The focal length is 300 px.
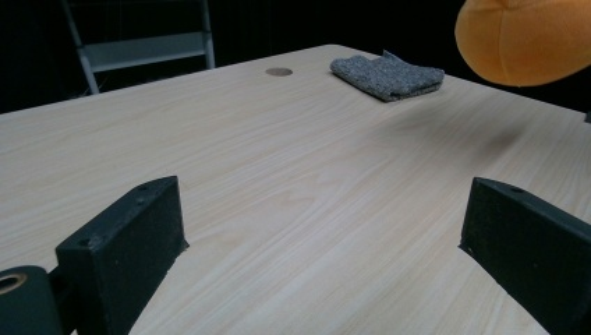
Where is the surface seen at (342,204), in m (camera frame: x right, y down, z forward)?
(0.041, 0.032, 0.268)

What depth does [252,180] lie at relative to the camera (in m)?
0.29

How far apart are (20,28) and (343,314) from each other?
168.2 cm

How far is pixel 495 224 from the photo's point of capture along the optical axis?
0.09 metres

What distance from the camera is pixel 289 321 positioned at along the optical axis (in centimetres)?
18.2

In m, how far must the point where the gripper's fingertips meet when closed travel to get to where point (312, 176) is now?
0.18

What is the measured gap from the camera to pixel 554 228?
2.68 inches

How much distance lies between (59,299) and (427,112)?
0.46 metres

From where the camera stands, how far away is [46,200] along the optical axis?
256 mm

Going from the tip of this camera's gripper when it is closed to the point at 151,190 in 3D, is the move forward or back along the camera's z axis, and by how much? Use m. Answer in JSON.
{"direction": "back", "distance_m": 0.033}

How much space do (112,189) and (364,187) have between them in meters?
0.23

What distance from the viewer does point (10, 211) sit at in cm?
24.4

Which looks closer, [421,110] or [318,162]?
[318,162]

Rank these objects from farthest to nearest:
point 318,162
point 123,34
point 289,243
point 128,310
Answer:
point 123,34 > point 318,162 > point 289,243 > point 128,310

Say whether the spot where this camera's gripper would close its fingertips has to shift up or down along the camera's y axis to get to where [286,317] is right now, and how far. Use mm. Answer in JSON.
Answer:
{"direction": "down", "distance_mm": 84}

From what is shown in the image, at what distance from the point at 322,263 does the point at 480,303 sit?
0.345 feet

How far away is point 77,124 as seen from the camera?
0.36 meters

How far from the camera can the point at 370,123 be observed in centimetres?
39.6

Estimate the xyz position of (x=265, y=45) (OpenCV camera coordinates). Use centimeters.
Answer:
(-17.5, -71.2, 175.8)

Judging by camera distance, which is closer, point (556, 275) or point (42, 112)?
point (556, 275)

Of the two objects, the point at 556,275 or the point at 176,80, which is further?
the point at 176,80

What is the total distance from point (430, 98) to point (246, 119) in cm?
29.1

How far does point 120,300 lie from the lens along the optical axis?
62 millimetres

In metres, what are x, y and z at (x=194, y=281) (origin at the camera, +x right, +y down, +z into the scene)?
(-0.067, 0.075, 0.201)

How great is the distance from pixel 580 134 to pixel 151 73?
228.8cm

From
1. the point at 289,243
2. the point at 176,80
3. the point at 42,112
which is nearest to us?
the point at 289,243

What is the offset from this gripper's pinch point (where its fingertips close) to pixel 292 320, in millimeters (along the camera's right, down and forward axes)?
(-12, 85, 69)
